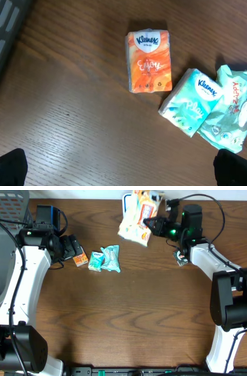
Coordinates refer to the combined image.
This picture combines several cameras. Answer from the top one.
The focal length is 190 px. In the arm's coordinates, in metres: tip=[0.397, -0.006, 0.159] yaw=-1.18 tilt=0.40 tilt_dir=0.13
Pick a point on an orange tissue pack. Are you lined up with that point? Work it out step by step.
Orange tissue pack: at (149, 61)
Going straight down, the gripper lands at: (104, 109)
Error right in the picture ≈ 0.053 m
Error up in the picture ≈ 0.063 m
Picture right, in the arm's axes = (cos(yaw), sin(yaw)) = (cos(-1.18), sin(-1.18)) = (0.381, -0.925)
Picture up, in the arm's axes = (-sin(yaw), cos(yaw)) = (0.925, 0.381)
Move = error right · picture right + error up · picture up = 0.053 · (0.381, -0.925) + 0.063 · (0.925, 0.381) = (0.078, -0.025) m
Target = tip + move = (0.397, -0.006) + (0.078, -0.025) = (0.475, -0.031) m
Distance to move = √(0.078² + (-0.025)²) = 0.082 m
Lined up (within 0.02 m)? 0.082 ≥ 0.02, so no
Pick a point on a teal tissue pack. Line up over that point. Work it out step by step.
Teal tissue pack: at (189, 101)
Going straight down, the gripper lands at: (104, 109)
Error right in the picture ≈ 0.106 m
Error up in the picture ≈ 0.014 m
Picture right, in the arm's axes = (cos(yaw), sin(yaw)) = (cos(-1.18), sin(-1.18)) = (0.381, -0.925)
Picture up, in the arm's axes = (-sin(yaw), cos(yaw)) = (0.925, 0.381)
Move = error right · picture right + error up · picture up = 0.106 · (0.381, -0.925) + 0.014 · (0.925, 0.381) = (0.053, -0.093) m
Target = tip + move = (0.397, -0.006) + (0.053, -0.093) = (0.450, -0.099) m
Distance to move = √(0.053² + (-0.093)²) = 0.107 m
Lined up before moving (within 0.02 m)? 0.107 ≥ 0.02, so no
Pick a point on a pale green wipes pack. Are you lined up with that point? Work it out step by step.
Pale green wipes pack: at (234, 107)
Going straight down, the gripper lands at: (104, 109)
Error right in the picture ≈ 0.167 m
Error up in the picture ≈ 0.006 m
Picture right, in the arm's axes = (cos(yaw), sin(yaw)) = (cos(-1.18), sin(-1.18)) = (0.381, -0.925)
Picture up, in the arm's axes = (-sin(yaw), cos(yaw)) = (0.925, 0.381)
Move = error right · picture right + error up · picture up = 0.167 · (0.381, -0.925) + 0.006 · (0.925, 0.381) = (0.069, -0.152) m
Target = tip + move = (0.397, -0.006) + (0.069, -0.152) = (0.466, -0.158) m
Distance to move = √(0.069² + (-0.152)²) = 0.167 m
Lined up (within 0.02 m)? 0.167 ≥ 0.02, so no
